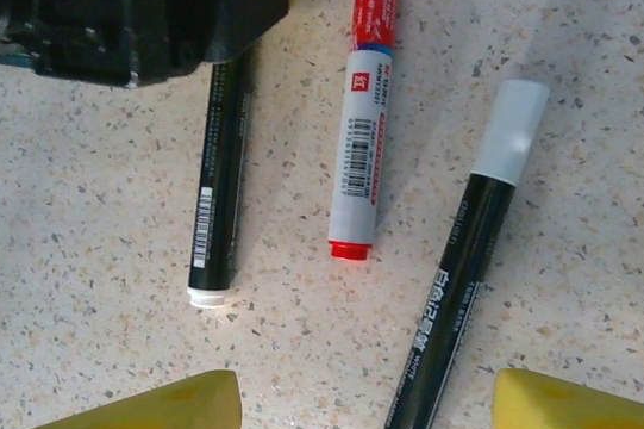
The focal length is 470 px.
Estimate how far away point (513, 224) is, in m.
0.153
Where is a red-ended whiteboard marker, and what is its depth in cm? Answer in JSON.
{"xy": [369, 66], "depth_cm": 15.3}
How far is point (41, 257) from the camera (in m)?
0.213
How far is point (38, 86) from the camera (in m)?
0.216
